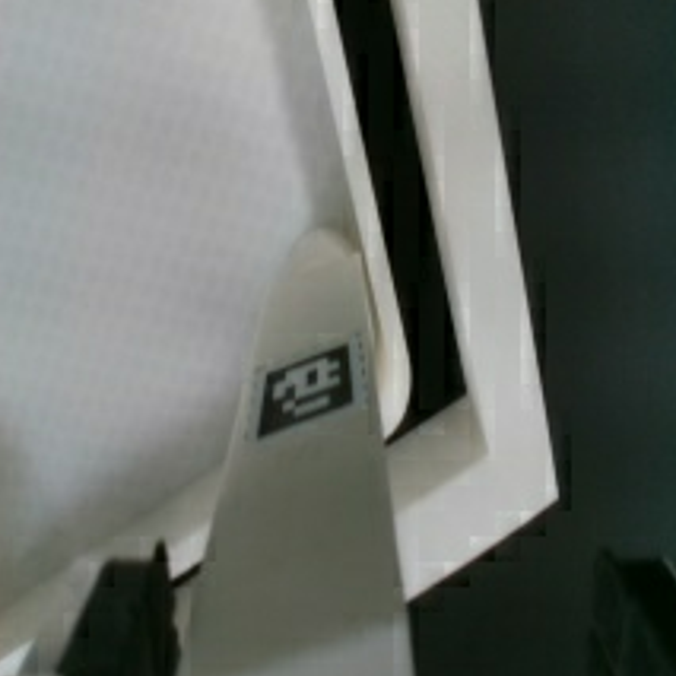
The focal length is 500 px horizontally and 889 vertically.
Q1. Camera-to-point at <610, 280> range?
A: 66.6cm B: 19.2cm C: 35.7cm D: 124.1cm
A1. B: 19.2cm

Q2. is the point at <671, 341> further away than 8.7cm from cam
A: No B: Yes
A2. B: Yes

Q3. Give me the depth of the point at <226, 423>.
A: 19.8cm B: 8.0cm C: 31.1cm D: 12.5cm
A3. A: 19.8cm

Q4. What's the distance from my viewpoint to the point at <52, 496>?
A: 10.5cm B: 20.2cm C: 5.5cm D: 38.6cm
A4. B: 20.2cm

